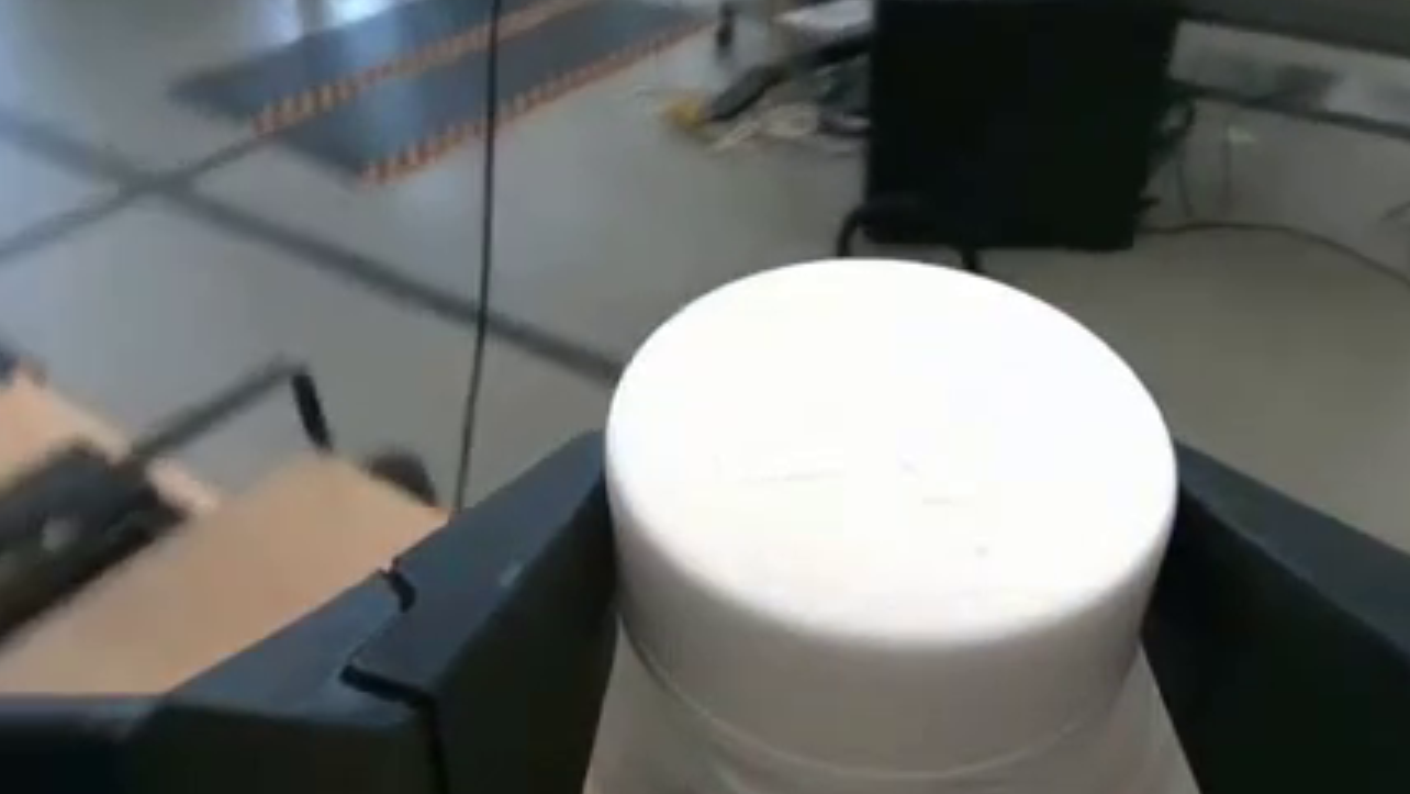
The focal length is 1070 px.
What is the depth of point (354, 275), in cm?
222.9
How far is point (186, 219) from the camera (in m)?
2.422
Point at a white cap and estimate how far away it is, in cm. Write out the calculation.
Position in the image: (887, 482)
Opposite edges: (617, 520), (1171, 520)
Span in the image = 1171 - 617 = 554 px
Actual span ≈ 4.5 cm
Depth = focal length · actual span / span in the image = 1070 · 4.5 / 554 = 8.7 cm
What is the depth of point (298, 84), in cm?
305.1
